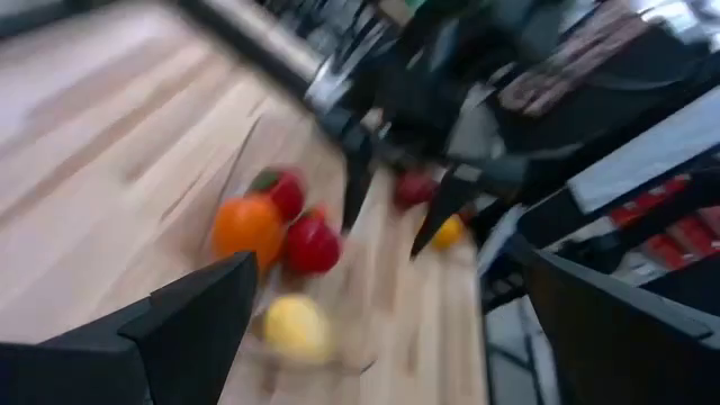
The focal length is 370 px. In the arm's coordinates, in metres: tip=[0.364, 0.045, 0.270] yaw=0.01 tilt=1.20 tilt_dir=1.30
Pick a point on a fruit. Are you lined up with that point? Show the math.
Fruit: at (249, 223)
Going straight down, the gripper lands: below the picture
Gap right in the picture: about 0.002 m
Gap up in the picture: about 0.171 m
Picture right, in the arm's axes = (cos(yaw), sin(yaw)) = (cos(0.01), sin(0.01)) = (1.000, 0.010)
Picture up, in the arm's axes = (-sin(yaw), cos(yaw)) = (-0.010, 1.000)
Move = gap right * picture right + gap up * picture up = 0.002 * (1.000, 0.010) + 0.171 * (-0.010, 1.000) = (0.000, 0.171) m
New position = tip + move = (0.364, 0.045) + (0.000, 0.171) = (0.364, 0.216) m
Distance to move = sqrt(0.000^2 + 0.171^2) = 0.171 m
Lined up (within 0.02 m)? 0.171 >= 0.02, so no
